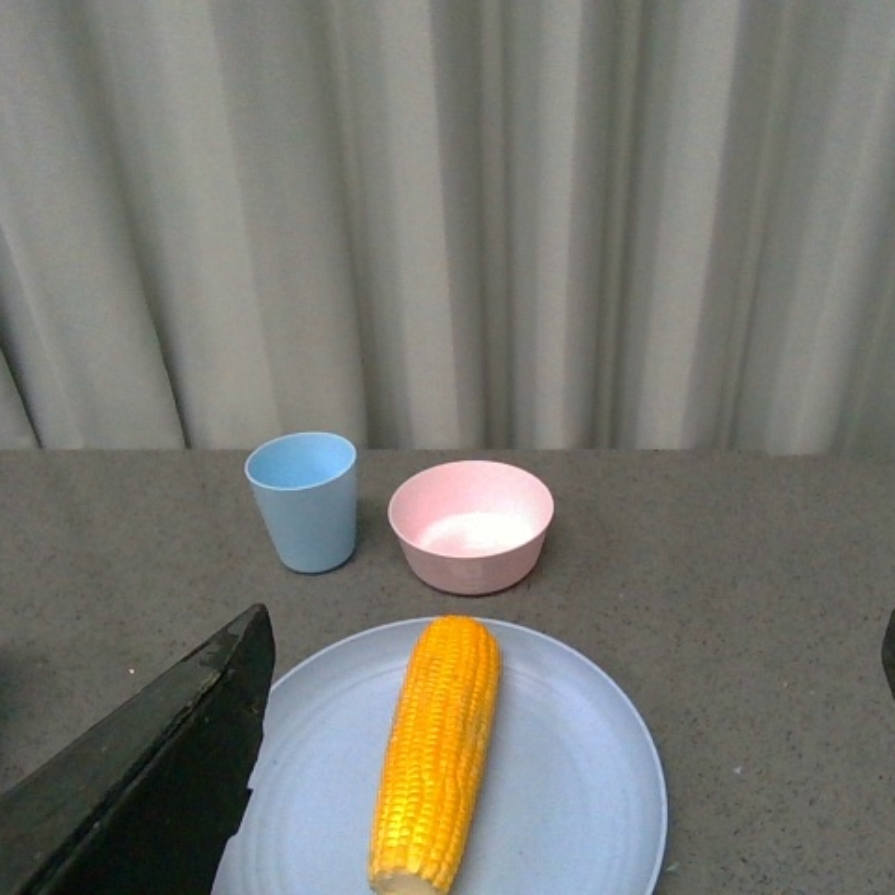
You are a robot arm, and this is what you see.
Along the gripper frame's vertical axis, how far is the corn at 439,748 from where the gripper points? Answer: Shift 23.1 cm down.
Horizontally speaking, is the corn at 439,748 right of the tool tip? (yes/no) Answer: no
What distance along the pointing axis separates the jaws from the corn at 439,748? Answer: 16.3 cm from the fingertips.
